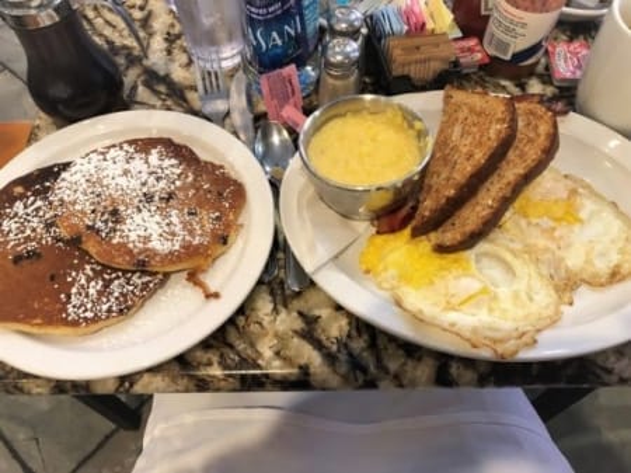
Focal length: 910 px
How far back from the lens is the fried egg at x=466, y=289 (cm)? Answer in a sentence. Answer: The fried egg at x=466, y=289 appears at a camera distance of 55.2 centimetres.
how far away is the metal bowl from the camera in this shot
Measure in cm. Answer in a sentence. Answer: The z-distance from the camera to the metal bowl is 56.6 centimetres.
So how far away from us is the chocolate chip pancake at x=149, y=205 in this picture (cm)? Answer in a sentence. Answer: The chocolate chip pancake at x=149, y=205 sits 59.3 centimetres from the camera.
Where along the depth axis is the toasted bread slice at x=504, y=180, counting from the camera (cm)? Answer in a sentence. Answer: The estimated depth of the toasted bread slice at x=504, y=180 from the camera is 58.4 centimetres.
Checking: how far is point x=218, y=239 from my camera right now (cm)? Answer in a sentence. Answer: Along the camera's viewing axis, point x=218, y=239 is 57.9 centimetres out.
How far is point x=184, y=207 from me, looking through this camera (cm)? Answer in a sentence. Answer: The range from the camera to point x=184, y=207 is 59.4 centimetres.
